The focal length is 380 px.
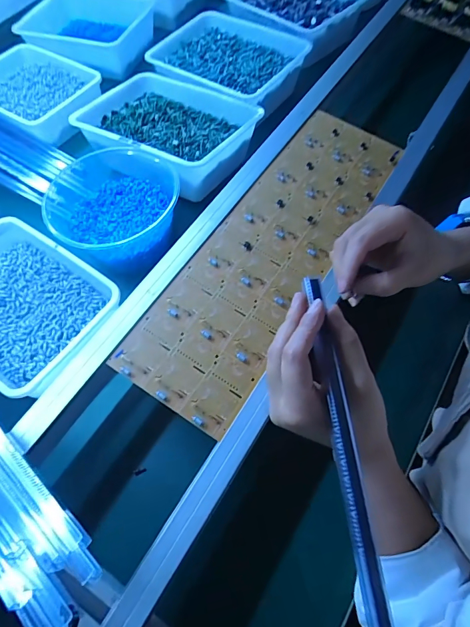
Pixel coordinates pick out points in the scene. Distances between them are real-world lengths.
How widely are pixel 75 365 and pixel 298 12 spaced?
0.60 m

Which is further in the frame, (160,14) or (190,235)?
(160,14)

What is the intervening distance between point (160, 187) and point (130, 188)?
0.117ft

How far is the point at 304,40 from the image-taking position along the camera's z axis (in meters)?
0.54

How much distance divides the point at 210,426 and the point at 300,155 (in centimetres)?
30.5

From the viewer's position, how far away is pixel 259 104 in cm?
50.5

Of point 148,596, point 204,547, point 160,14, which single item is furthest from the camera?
point 160,14

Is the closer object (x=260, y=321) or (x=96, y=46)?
(x=260, y=321)

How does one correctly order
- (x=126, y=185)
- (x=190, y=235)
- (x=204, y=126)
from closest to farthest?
(x=190, y=235), (x=126, y=185), (x=204, y=126)

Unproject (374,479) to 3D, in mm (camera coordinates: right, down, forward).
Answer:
(96, 114, 263)

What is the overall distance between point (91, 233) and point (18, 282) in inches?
3.99

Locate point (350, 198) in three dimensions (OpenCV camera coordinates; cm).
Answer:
(12.2, -12.1, 40.5)

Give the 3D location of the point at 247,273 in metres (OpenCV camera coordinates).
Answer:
(0.012, -0.038, 0.365)

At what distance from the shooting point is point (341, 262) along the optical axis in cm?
28.9

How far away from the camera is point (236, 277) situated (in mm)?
362

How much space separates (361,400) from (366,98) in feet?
1.63

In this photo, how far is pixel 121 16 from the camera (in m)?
0.65

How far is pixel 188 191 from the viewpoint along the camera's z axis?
0.46 metres

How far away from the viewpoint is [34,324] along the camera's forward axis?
0.41m

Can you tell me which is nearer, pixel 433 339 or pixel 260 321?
pixel 260 321

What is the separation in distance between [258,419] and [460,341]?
0.749ft

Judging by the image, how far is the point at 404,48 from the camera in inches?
22.81

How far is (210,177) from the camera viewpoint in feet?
1.54
